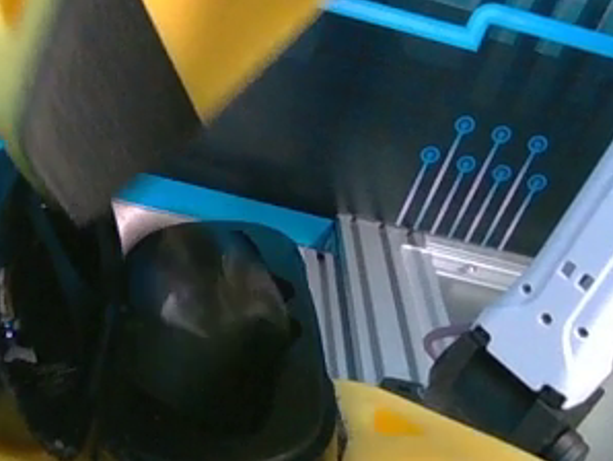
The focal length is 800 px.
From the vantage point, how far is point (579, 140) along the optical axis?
2.516 ft

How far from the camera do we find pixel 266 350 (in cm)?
7.3

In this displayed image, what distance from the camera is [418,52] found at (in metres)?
0.706

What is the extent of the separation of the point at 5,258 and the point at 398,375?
605 millimetres

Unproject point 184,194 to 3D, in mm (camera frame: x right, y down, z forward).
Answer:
(-117, -35, 761)

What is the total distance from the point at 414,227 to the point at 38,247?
2.489ft

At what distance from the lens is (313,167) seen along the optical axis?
77.2 centimetres

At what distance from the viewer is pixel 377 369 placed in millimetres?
649

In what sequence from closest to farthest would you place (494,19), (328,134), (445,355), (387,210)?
(445,355), (494,19), (328,134), (387,210)

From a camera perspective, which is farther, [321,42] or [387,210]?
[387,210]

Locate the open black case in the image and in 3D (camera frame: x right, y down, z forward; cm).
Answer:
(214, 336), at (-0.8, 0.9, 7.0)

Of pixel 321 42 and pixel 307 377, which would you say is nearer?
pixel 307 377

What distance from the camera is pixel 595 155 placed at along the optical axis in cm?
77.8

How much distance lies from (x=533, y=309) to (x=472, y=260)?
14.51 inches

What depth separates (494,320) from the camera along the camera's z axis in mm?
458

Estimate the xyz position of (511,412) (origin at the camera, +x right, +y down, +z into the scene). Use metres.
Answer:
(0.108, 0.096, 0.459)

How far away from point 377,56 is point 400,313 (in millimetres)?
224

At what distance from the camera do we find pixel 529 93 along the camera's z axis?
0.735 meters
